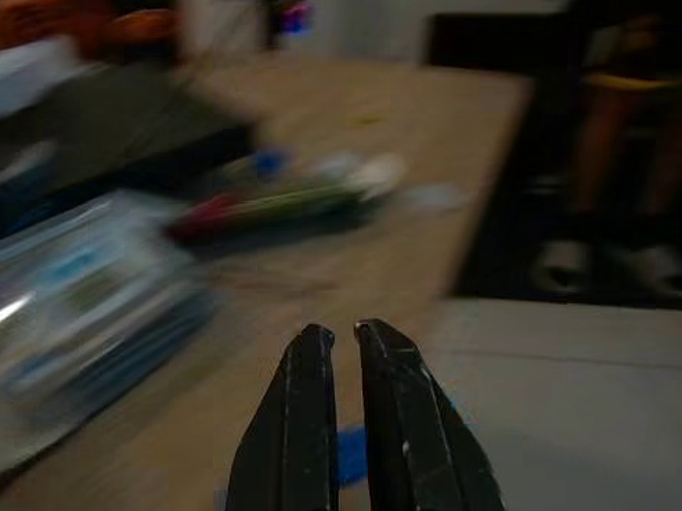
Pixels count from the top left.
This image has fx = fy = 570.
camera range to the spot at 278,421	2.9 inches
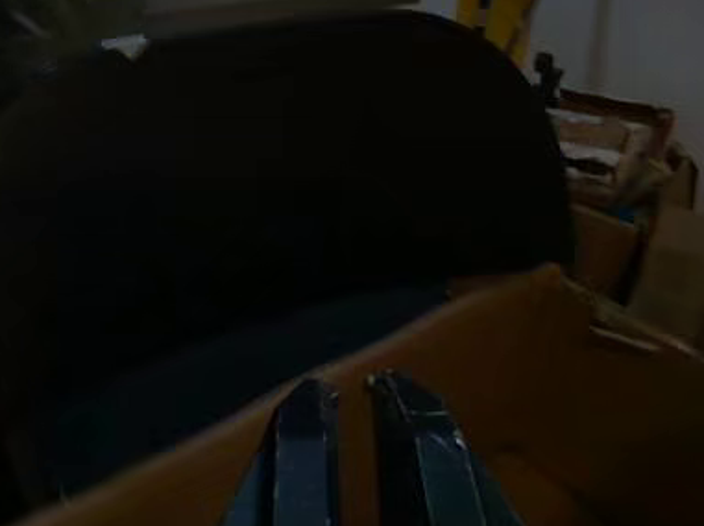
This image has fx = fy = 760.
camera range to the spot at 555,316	19.6 inches
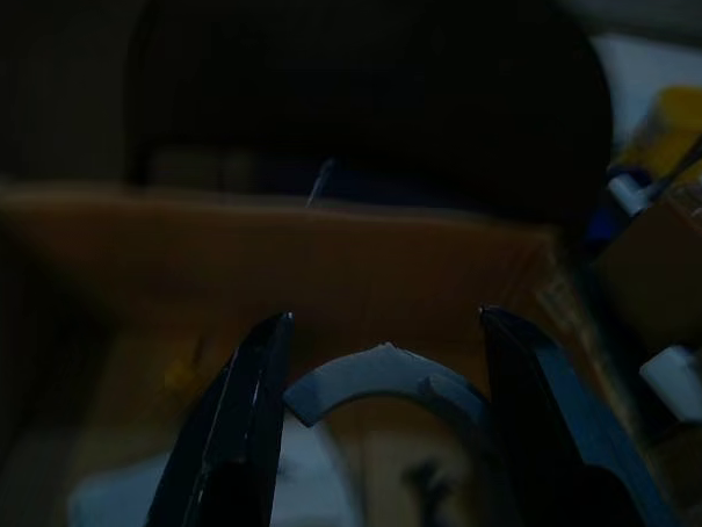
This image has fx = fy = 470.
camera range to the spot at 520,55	13.2 inches
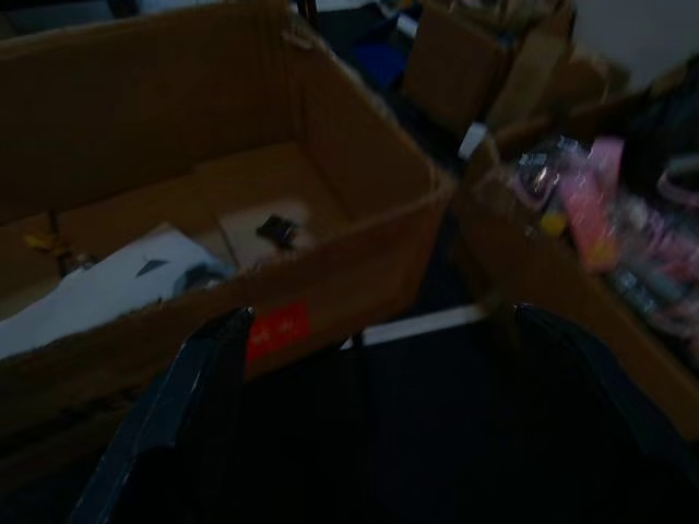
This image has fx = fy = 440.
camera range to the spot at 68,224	20.6 inches
